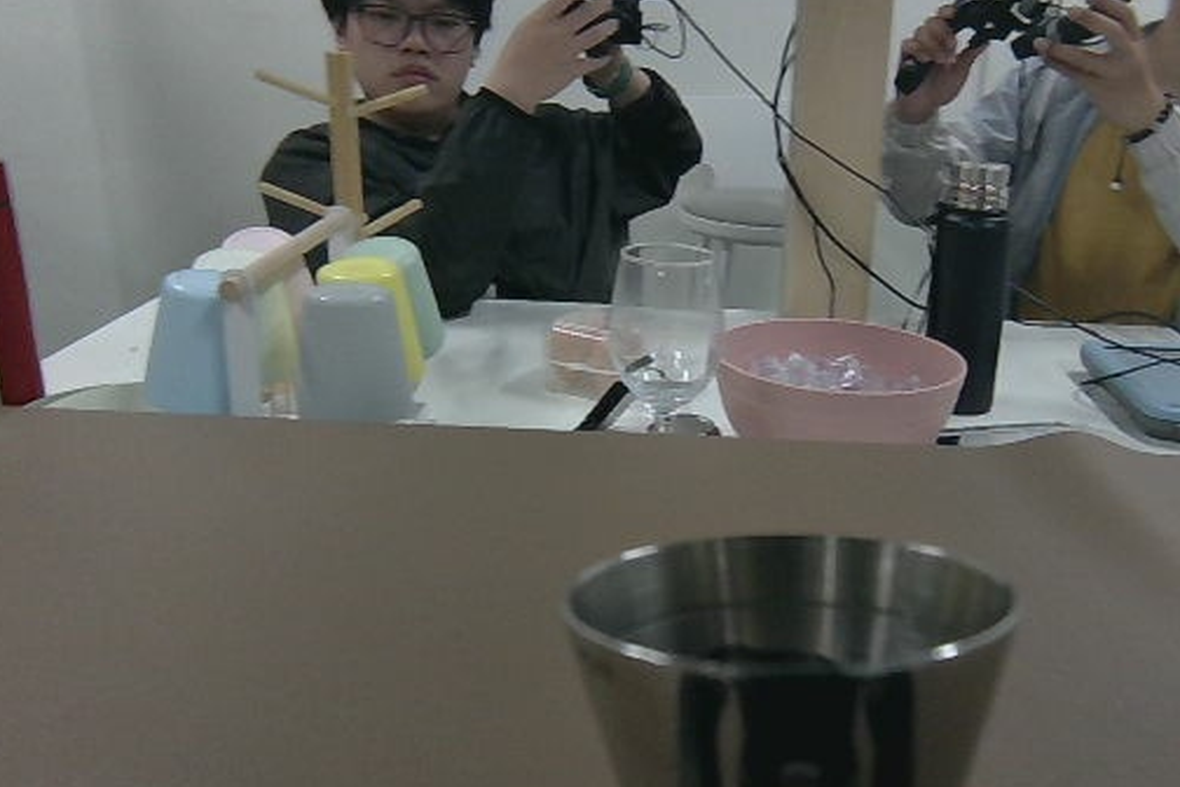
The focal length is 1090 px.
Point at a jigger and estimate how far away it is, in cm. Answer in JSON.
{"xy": [792, 687], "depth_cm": 9.4}
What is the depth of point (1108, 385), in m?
1.066
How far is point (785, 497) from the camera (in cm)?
57.4
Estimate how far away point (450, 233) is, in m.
1.163
